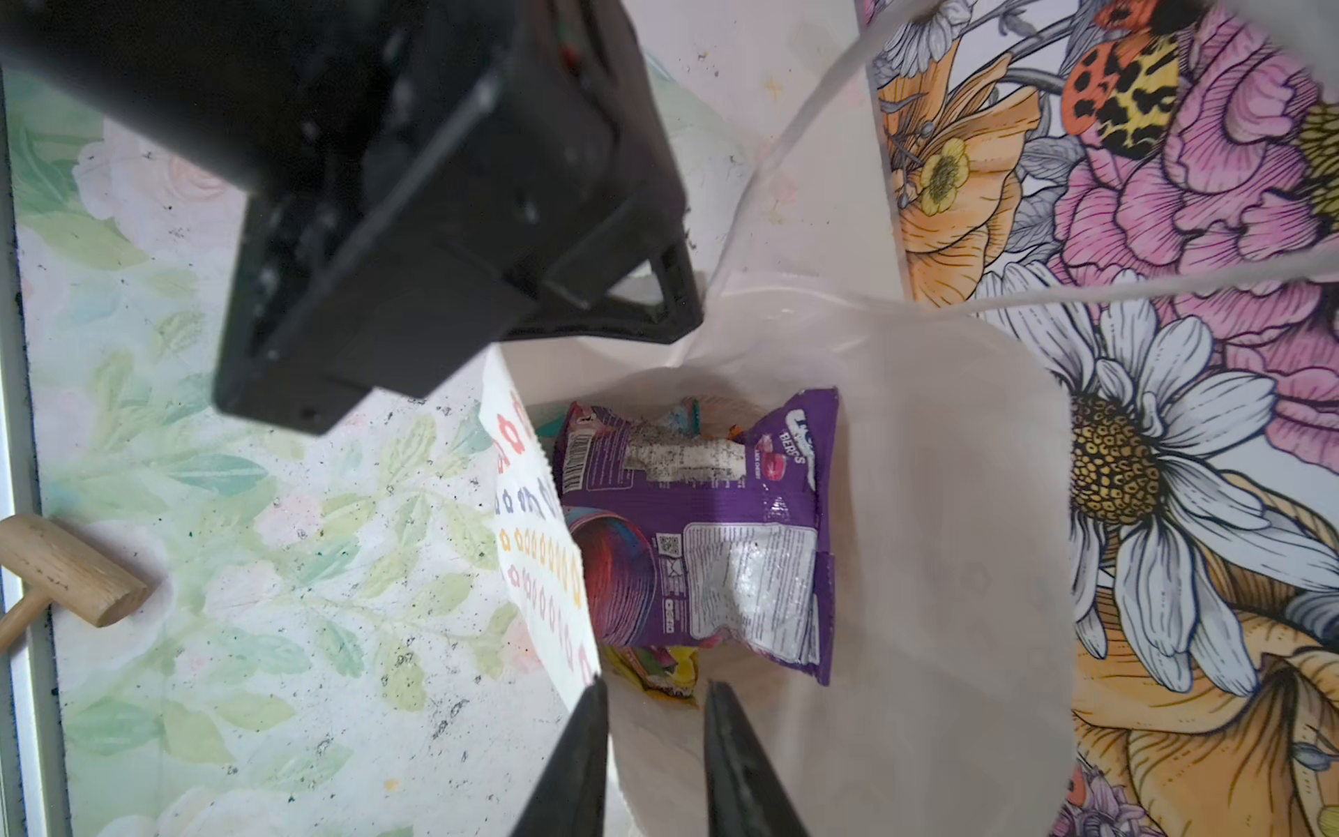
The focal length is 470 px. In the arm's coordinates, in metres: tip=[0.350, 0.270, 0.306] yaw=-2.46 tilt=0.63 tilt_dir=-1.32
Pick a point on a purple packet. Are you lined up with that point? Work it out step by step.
Purple packet: at (694, 518)
Going straight down, the gripper lands at: (543, 550)
Error right in the picture ≈ 0.052 m
Error up in the picture ≈ 0.030 m
Picture right, in the arm's axes = (cos(yaw), sin(yaw)) = (cos(-2.46), sin(-2.46)) = (-0.777, -0.630)
Picture up, in the arm's axes = (-sin(yaw), cos(yaw)) = (0.630, -0.777)
Move = error right × picture right + error up × picture up = 0.052 × (-0.777, -0.630) + 0.030 × (0.630, -0.777) = (-0.022, -0.056) m
Target = tip + move = (0.350, 0.270) + (-0.022, -0.056) = (0.328, 0.214) m
Length of the move = √((-0.022)² + (-0.056)²) = 0.060 m
Lined up (within 0.02 m)? 0.060 ≥ 0.02, so no
